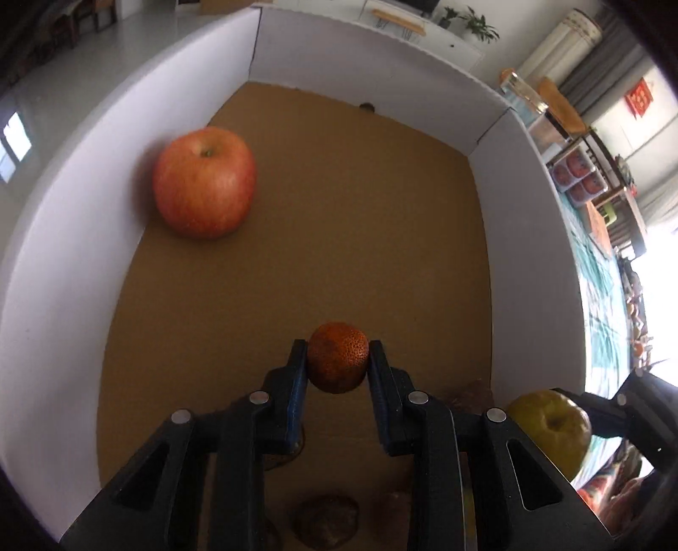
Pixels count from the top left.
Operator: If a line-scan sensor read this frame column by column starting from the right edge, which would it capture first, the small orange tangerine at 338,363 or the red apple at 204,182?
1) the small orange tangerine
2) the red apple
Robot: 1)
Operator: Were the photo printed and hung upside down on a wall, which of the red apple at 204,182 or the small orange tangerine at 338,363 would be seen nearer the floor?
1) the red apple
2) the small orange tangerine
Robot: 1)
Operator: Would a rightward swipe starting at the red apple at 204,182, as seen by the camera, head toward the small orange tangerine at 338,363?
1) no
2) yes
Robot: 2)
